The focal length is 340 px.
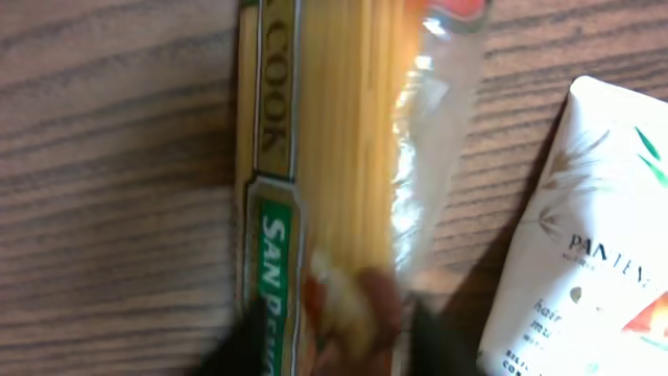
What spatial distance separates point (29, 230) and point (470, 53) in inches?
7.02

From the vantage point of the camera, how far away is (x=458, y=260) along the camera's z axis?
154 millimetres

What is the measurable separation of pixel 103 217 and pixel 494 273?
16.7 centimetres

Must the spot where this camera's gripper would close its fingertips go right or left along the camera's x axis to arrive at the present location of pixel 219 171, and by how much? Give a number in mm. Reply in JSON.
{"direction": "left", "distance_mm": 43}

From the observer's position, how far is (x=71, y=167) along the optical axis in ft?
0.391

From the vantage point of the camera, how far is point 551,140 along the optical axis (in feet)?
0.489

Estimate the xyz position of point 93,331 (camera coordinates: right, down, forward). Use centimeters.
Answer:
(-9.6, 5.7, 13.3)

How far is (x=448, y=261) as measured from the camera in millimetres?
153

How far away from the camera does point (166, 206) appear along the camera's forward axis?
0.418 feet

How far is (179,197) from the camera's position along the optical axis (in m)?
0.127

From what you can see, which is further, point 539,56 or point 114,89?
point 539,56

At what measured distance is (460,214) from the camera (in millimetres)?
149

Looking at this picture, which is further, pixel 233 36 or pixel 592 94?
pixel 592 94

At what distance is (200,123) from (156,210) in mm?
37

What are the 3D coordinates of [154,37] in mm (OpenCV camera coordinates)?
(-62, -52, 115)

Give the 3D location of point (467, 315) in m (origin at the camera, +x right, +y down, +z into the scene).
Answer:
(0.063, 0.061, 0.162)

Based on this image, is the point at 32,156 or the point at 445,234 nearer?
the point at 32,156

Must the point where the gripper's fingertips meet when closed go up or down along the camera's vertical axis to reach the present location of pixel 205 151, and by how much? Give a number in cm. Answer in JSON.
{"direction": "up", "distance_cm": 4.7}

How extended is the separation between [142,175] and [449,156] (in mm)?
120

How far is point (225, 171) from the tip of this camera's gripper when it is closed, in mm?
66

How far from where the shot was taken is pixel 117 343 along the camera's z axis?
0.445 ft

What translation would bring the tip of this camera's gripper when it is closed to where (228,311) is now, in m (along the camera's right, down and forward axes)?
(-0.044, 0.017, 0.046)

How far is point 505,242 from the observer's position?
157 millimetres

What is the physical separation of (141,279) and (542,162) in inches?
6.93

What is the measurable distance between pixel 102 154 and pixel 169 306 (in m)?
0.064
